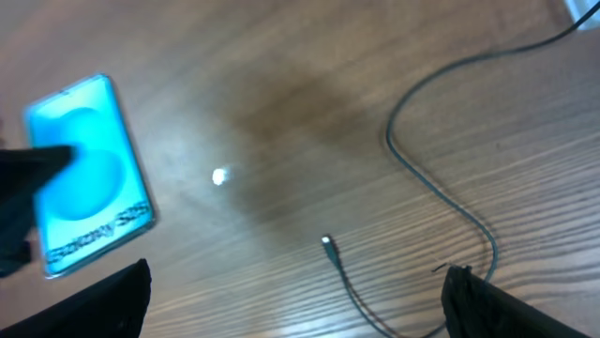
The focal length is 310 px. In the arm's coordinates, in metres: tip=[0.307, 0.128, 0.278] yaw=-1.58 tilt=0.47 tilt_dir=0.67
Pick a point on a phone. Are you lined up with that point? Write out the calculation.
Phone: at (92, 203)
Going straight down, the gripper lands at: (369, 183)
Offset right in the image ≈ -0.150 m
Offset up in the image ≈ 0.006 m (measured parallel to the ground, though from here the point appears below the landing spot)
Image right, in the arm's axes = (cos(yaw), sin(yaw)) = (cos(-1.58), sin(-1.58)) = (-0.009, -1.000)
Image up, in the arm's axes = (-sin(yaw), cos(yaw)) = (1.000, -0.009)
Move = offset right × image right + offset up × image up = -0.150 × (-0.009, -1.000) + 0.006 × (1.000, -0.009) = (0.007, 0.150) m
New position = tip + move = (0.307, 0.128) + (0.007, 0.150) = (0.314, 0.278) m
Length of the move = √(0.007² + 0.150²) = 0.150 m
Lined up (within 0.02 m)? 0.150 ≥ 0.02, so no
